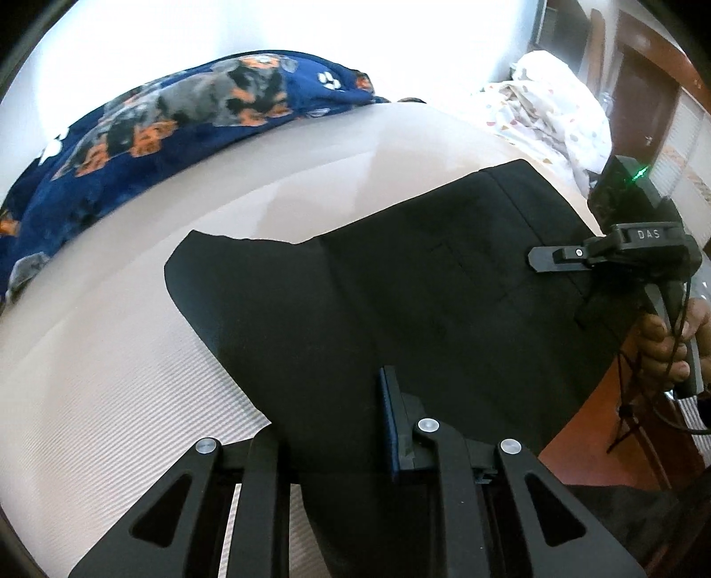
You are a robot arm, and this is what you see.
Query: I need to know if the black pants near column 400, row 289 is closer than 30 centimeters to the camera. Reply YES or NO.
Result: YES
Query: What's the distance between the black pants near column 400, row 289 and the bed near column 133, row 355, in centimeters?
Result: 22.6 centimeters
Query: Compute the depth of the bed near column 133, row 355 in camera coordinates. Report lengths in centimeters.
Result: 17.0 centimeters
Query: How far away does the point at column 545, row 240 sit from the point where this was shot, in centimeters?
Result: 19.2 centimeters
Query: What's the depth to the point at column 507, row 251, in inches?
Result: 7.6 inches
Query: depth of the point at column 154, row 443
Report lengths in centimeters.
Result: 13.3 centimeters
